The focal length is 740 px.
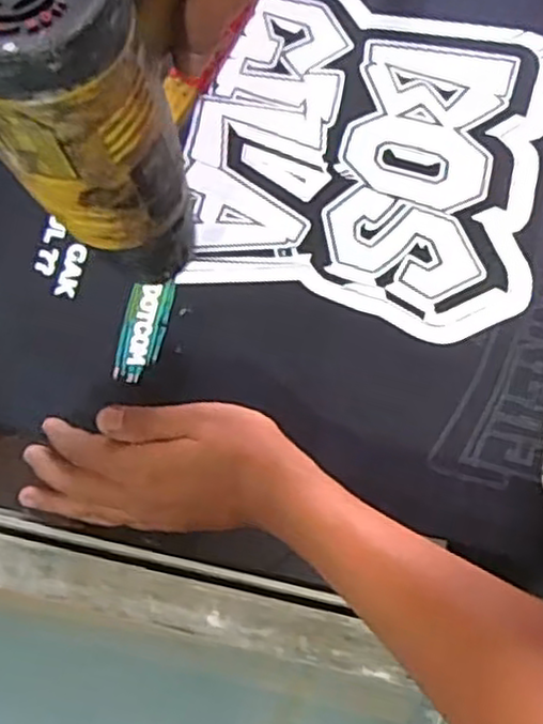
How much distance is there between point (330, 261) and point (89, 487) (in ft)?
0.660

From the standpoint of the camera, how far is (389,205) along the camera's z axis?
48.6 centimetres

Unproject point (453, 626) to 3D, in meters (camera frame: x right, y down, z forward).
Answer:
(0.085, 0.121, 0.333)

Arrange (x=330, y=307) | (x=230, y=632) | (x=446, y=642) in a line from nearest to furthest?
(x=446, y=642) → (x=230, y=632) → (x=330, y=307)

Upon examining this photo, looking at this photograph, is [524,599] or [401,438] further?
[401,438]

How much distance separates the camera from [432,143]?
0.484 meters

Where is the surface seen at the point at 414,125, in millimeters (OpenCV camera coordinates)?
(99, -162, 489)

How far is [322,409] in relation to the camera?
0.486m

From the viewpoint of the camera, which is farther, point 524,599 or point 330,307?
point 330,307

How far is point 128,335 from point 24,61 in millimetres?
276

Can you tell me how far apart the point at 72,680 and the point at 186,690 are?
0.231 feet

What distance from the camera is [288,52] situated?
518 millimetres

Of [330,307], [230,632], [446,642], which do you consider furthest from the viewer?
[330,307]

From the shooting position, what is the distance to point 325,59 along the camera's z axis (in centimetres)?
51.1

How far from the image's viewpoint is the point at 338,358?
19.13 inches

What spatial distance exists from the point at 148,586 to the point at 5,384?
0.172 meters

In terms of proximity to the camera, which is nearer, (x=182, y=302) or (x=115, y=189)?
(x=115, y=189)

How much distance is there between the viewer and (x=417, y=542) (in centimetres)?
39.1

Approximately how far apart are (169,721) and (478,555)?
0.209 meters

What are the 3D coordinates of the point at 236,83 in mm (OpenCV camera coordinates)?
(-20, -195, 523)

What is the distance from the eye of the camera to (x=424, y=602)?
1.144 feet

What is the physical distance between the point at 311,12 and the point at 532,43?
156 mm

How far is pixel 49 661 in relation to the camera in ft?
1.608
